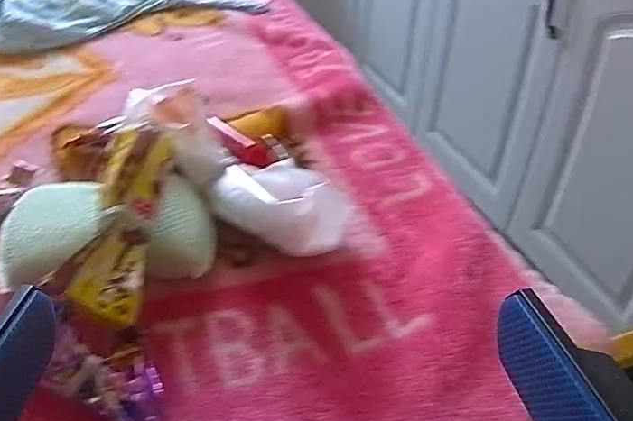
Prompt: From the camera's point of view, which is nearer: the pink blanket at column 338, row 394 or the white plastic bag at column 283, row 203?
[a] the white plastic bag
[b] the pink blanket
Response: [b]

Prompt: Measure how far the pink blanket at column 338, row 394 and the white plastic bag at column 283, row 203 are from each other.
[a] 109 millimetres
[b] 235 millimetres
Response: [a]

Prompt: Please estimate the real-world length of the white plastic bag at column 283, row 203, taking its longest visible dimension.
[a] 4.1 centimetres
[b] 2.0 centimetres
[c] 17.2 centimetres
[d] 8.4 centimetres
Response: [d]

